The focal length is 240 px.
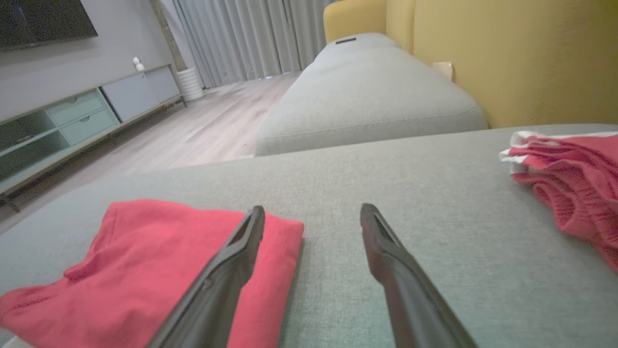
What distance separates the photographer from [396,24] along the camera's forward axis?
5.331 feet

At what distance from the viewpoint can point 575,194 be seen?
156 millimetres

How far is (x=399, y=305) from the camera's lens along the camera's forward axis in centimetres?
6.9

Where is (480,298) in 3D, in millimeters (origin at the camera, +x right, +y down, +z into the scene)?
(108, 67, 147)

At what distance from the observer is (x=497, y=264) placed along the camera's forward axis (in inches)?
6.38

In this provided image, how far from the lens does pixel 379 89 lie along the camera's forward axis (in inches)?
24.28

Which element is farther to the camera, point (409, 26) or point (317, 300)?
point (409, 26)

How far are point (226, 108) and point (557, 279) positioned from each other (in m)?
2.642

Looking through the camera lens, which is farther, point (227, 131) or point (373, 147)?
point (227, 131)

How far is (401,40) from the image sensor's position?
145.2 centimetres

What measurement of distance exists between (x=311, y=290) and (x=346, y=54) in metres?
1.323

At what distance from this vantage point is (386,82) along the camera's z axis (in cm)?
66.4

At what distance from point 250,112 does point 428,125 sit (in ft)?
5.990

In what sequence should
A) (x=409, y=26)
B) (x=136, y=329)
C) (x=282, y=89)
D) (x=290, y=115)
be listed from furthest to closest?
(x=282, y=89) → (x=409, y=26) → (x=290, y=115) → (x=136, y=329)

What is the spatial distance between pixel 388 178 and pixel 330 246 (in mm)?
114

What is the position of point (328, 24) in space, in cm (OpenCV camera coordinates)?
(19.2, -173.1, 240.8)

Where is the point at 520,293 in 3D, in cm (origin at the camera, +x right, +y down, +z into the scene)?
(13.3, 6.3, 14.4)

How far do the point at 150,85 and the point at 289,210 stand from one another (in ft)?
9.252

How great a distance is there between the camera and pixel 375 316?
5.92 inches

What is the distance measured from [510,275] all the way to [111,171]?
6.711 ft

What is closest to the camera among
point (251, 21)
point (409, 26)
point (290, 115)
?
point (290, 115)

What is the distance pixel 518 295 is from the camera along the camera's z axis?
0.144 m

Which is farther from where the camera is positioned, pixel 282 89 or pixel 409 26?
pixel 282 89
